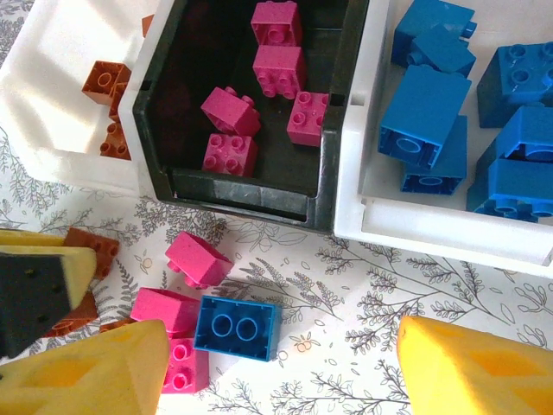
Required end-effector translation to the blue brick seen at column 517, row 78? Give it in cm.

13.1 cm right, 5.8 cm up and 12.6 cm forward, gripper frame.

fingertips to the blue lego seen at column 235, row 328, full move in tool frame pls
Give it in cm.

In the end effector's own frame, reaching the blue lego seen at column 235, row 328 takes a move of 2.7 cm left, 8.1 cm down and 8.5 cm forward.

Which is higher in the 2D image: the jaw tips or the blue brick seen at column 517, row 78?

In the 2D image, the blue brick seen at column 517, row 78 appears higher than the jaw tips.

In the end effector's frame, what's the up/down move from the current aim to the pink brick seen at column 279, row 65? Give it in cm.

Looks like 6.2 cm up.

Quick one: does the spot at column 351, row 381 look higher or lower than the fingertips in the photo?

In the photo, the spot at column 351, row 381 appears lower than the fingertips.

